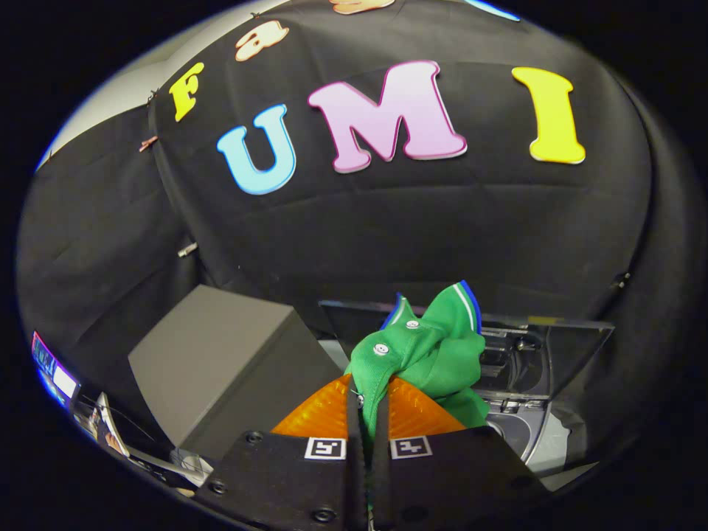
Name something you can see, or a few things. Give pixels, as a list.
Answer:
- washing machine [526,369]

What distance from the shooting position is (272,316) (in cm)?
35.5

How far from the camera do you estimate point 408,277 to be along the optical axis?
31.82 inches

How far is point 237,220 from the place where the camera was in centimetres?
98.7

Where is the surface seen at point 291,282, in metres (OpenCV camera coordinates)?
(-0.293, 0.091, 1.104)

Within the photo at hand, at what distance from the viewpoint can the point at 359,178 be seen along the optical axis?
65.0cm

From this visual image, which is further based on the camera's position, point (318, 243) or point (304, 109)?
point (318, 243)

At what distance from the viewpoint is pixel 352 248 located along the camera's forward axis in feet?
2.72

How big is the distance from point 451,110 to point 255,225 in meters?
0.86

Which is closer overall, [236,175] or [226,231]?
[236,175]

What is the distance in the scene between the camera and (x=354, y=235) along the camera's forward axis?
0.79m

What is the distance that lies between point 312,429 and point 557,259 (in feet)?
2.55

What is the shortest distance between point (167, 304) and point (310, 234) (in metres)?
1.02

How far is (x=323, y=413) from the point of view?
9.2cm

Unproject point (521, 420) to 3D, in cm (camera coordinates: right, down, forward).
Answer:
(29.3, 31.3, 26.0)

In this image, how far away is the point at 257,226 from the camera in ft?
3.14

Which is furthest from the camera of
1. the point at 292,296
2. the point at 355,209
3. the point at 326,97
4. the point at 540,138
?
the point at 292,296

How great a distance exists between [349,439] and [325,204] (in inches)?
29.71
